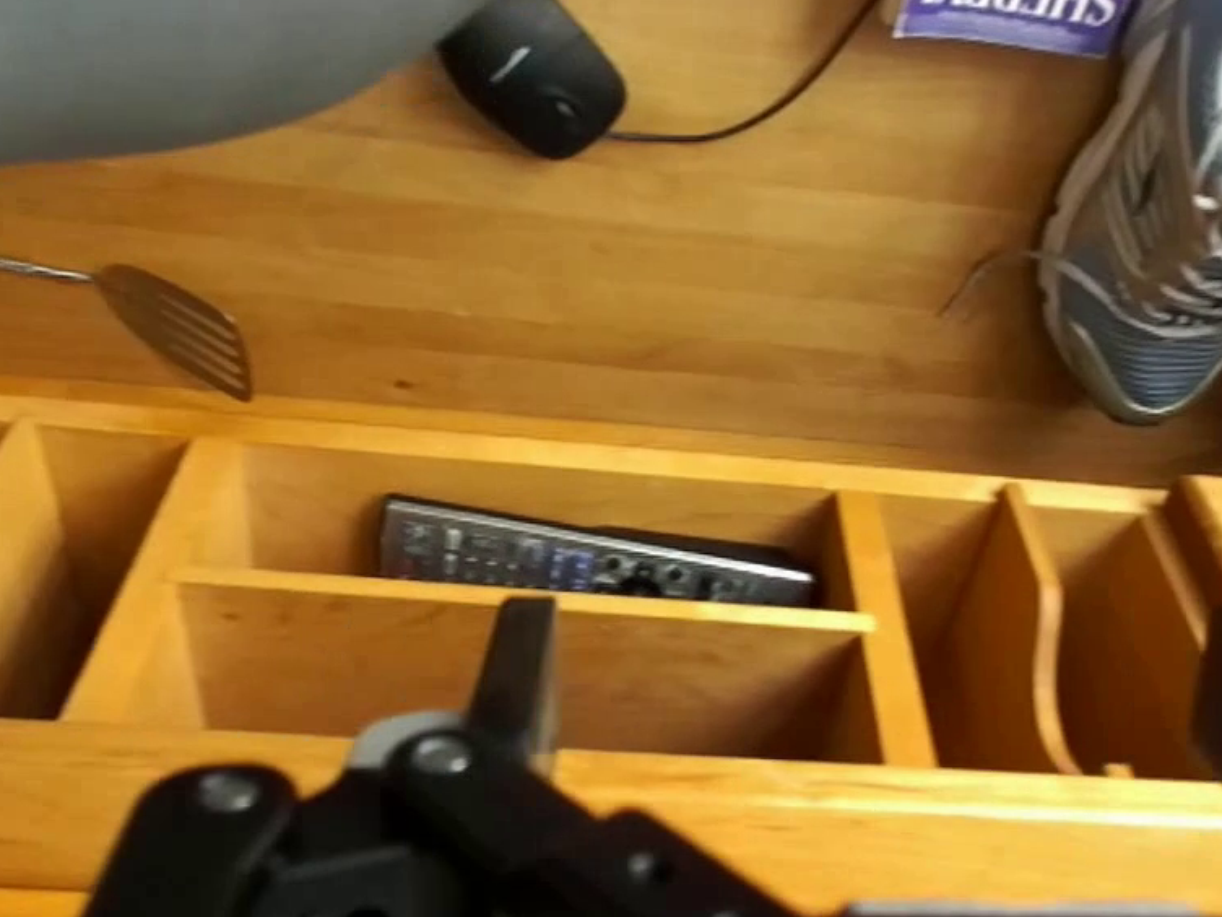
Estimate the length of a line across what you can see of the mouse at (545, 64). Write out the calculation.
True span ≈ 5.7 cm
Edge pixels: (490, 119), (582, 29)
Span in pixels = √((582 - 490)² + (119 - 29)²) = 129 px
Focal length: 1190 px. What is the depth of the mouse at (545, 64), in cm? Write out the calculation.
Depth = focal length · true span / span in pixels = 1190 · 5.7 / 129 = 52.6 cm
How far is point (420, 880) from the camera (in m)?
0.113
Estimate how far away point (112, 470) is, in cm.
50.5
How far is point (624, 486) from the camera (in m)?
0.518
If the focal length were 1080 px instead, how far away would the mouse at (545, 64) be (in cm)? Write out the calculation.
Depth = focal length · true span / span in pixels = 1080 · 5.7 / 129 = 47.7 cm
